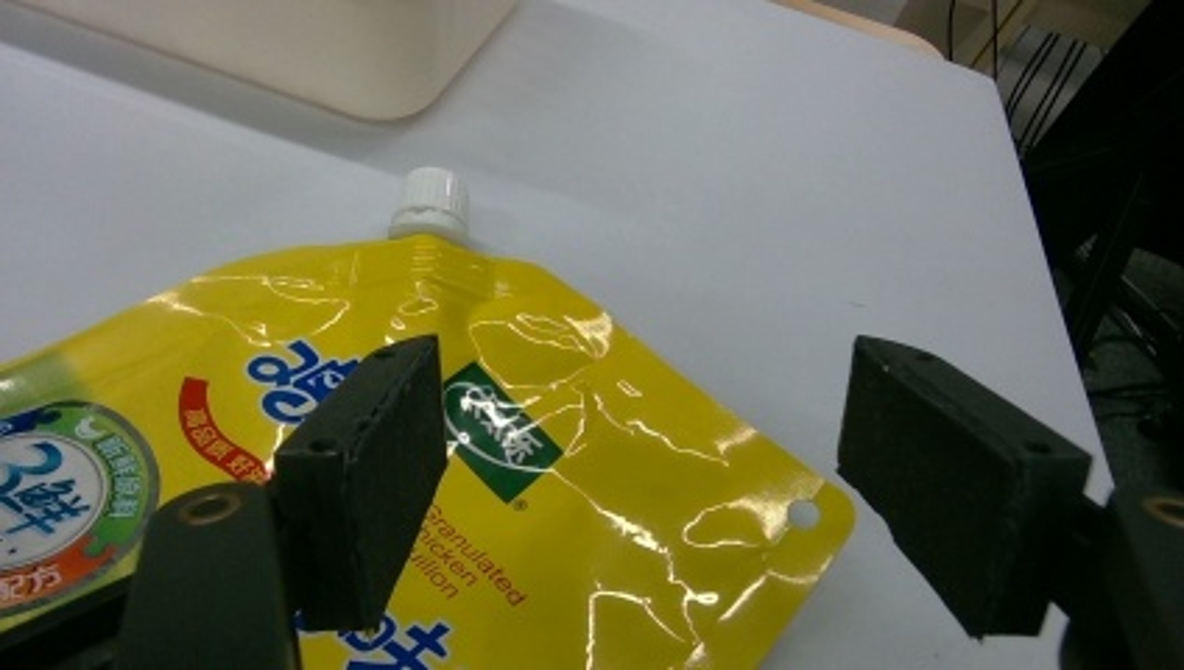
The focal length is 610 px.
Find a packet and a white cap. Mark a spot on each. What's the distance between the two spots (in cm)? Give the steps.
Packet: at (615, 551), depth ≈ 13.2 cm
White cap: at (434, 207), depth ≈ 16.2 cm
Gap across the image ≈ 9.4 cm
Depth gap = 16.2 - 13.2 = 3.0 cm
Straight-line distance = sqrt(gap across the image^2 + depth gap^2) = sqrt(9.4^2 + 3.0^2) = 9.9 cm
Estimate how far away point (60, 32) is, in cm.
20.9
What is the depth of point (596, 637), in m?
0.121
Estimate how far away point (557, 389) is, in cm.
15.3
